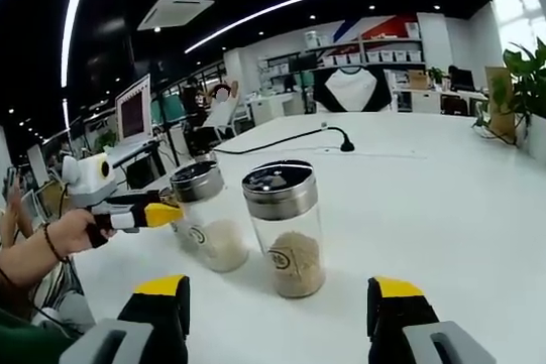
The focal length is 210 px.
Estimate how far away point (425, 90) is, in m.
2.00
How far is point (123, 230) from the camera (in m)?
0.22
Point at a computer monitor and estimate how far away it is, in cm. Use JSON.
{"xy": [133, 101], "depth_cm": 65.1}
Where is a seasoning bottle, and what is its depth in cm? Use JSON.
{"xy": [279, 190], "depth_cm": 13.7}
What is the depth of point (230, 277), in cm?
22.3
